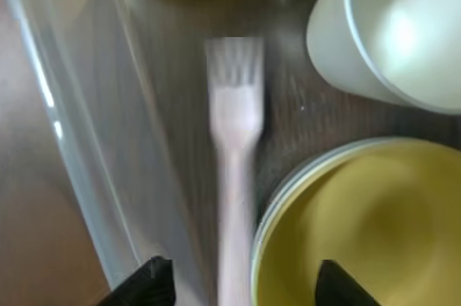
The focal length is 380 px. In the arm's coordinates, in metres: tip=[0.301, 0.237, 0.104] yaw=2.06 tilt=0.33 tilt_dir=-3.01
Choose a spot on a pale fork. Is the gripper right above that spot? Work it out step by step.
Pale fork: pixel (236, 176)
Where the gripper would land: (216, 188)
Offset right in the image: about 0.011 m
Offset up in the image: about 0.008 m
Image right, in the arm's axes = (cos(yaw), sin(yaw)) = (cos(2.06), sin(2.06)) = (-0.470, 0.883)
Image up, in the arm's axes = (-sin(yaw), cos(yaw)) = (-0.883, -0.470)
Move = offset right * image right + offset up * image up = 0.011 * (-0.470, 0.883) + 0.008 * (-0.883, -0.470) = (-0.012, 0.006) m
Goal = tip + move = (0.301, 0.237) + (-0.012, 0.006) = (0.289, 0.243) m
Distance to move = sqrt((-0.012)^2 + 0.006^2) = 0.013 m
Lined up (within 0.02 m)? 0.013 < 0.02, so yes
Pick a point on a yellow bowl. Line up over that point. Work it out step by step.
Yellow bowl: pixel (394, 257)
Where the gripper would land: (216, 188)
Offset right in the image: about 0.095 m
Offset up in the image: about -0.035 m
Image right, in the arm's axes = (cos(yaw), sin(yaw)) = (cos(2.06), sin(2.06)) = (-0.470, 0.883)
Image up, in the arm's axes = (-sin(yaw), cos(yaw)) = (-0.883, -0.470)
Move = offset right * image right + offset up * image up = 0.095 * (-0.470, 0.883) + (-0.035) * (-0.883, -0.470) = (-0.014, 0.100) m
Goal = tip + move = (0.301, 0.237) + (-0.014, 0.100) = (0.287, 0.337) m
Distance to move = sqrt((-0.014)^2 + 0.100^2) = 0.101 m
Lined up already (within 0.02 m)? 0.101 >= 0.02, so no
